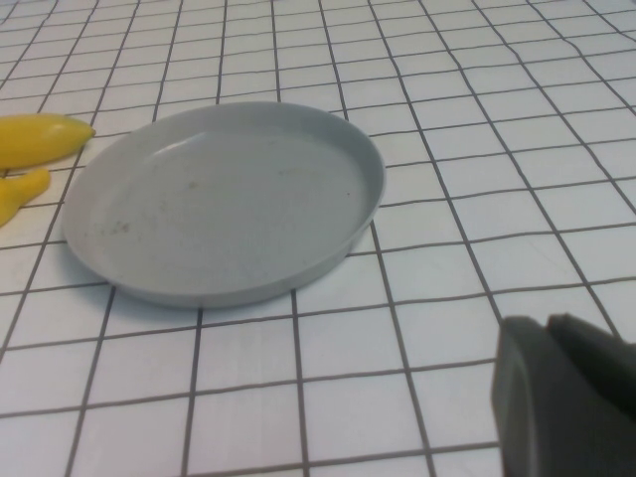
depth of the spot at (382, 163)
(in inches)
14.3 inches

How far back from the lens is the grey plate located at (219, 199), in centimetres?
37.1 centimetres

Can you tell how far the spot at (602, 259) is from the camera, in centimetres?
31.3 centimetres

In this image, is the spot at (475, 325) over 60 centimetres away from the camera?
No

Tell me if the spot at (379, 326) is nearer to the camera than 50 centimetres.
Yes

